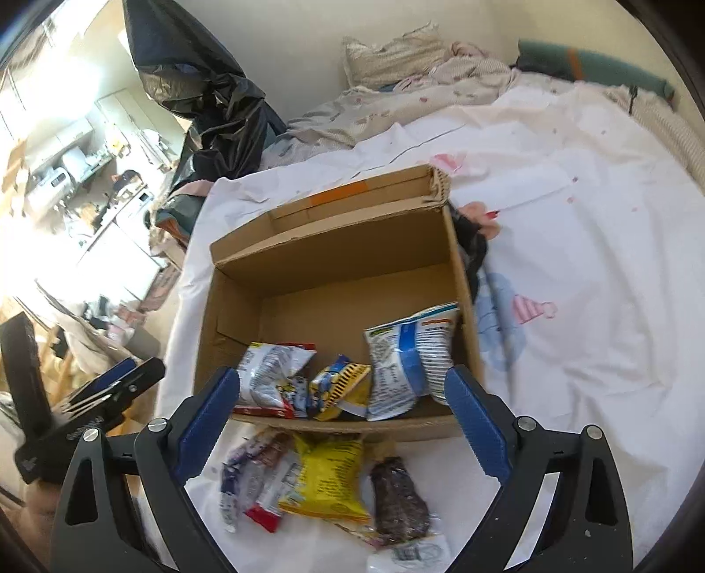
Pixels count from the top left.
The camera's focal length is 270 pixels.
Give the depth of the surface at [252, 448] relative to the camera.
Approximately 25 centimeters.
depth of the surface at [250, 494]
Approximately 23 centimeters.
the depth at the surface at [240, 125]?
Approximately 69 centimeters.
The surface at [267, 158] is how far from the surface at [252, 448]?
Approximately 90 centimeters.
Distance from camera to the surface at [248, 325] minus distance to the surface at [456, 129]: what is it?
Approximately -20 centimeters.
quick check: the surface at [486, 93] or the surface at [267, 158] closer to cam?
The surface at [486, 93].
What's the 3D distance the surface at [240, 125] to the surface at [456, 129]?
Approximately 63 centimeters.
